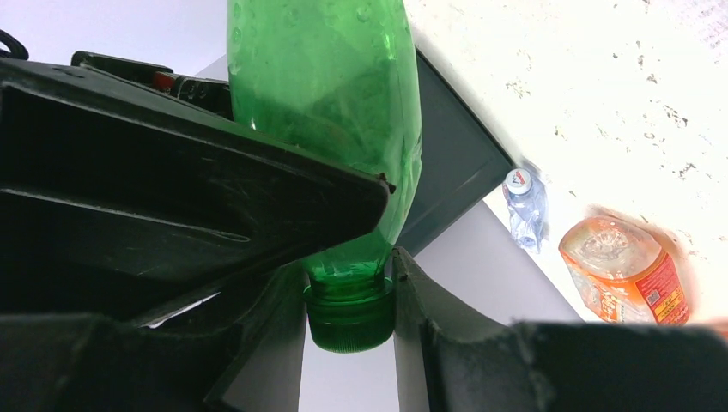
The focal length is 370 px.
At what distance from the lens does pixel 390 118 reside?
102 mm

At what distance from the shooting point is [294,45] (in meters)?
0.09

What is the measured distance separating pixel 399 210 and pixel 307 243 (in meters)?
0.03

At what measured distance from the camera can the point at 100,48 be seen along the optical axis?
681 millimetres

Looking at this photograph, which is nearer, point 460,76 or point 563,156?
point 563,156

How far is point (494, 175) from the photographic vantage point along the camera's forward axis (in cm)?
53.9

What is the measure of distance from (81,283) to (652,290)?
457 millimetres

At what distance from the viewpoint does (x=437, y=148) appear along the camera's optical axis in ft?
1.77

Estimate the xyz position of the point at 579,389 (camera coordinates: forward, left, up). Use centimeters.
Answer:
(3.0, -1.8, -1.5)

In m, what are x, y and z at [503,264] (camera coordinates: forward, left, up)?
(0.734, -0.280, -0.107)

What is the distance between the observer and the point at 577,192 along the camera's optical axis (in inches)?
17.99

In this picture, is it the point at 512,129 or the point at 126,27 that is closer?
the point at 512,129

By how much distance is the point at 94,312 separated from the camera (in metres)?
0.09

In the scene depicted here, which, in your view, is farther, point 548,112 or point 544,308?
point 544,308

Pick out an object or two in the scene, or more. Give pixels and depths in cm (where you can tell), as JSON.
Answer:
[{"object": "clear bottle", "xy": [524, 206]}, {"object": "orange bottle", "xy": [622, 270], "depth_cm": 36.7}]

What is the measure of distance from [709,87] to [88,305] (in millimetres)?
360

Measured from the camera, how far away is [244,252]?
0.303ft

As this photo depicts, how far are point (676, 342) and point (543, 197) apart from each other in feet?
1.79
